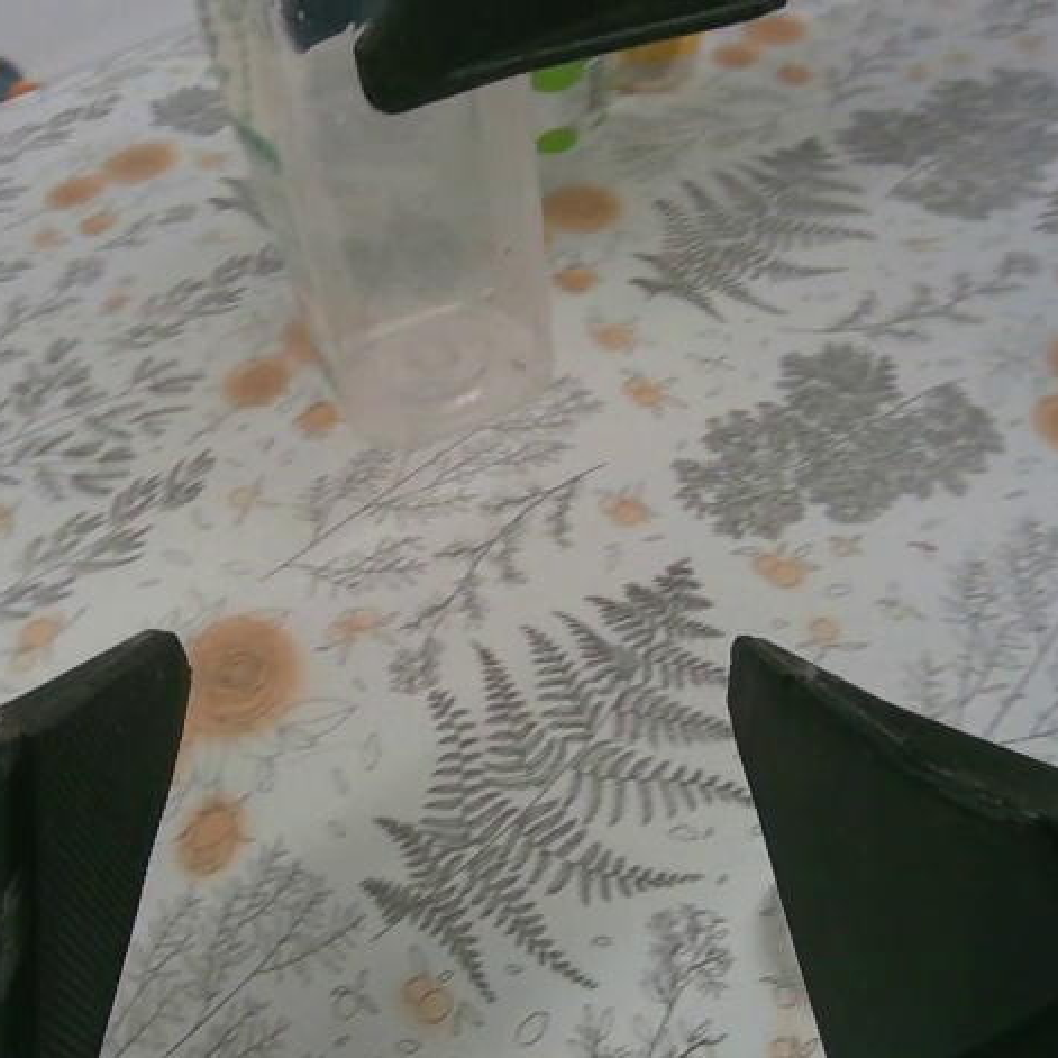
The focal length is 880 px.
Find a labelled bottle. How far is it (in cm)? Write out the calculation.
Location: (405, 223)
Edge pixels: (278, 234), (534, 151)
Span in the image = √((534 - 278)² + (234 - 151)²) = 269 px
Actual span ≈ 6.2 cm
Depth = focal length · actual span / span in the image = 880 · 6.2 / 269 = 20.3 cm
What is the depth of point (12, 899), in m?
0.094
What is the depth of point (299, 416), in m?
0.372
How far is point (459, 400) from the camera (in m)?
0.254
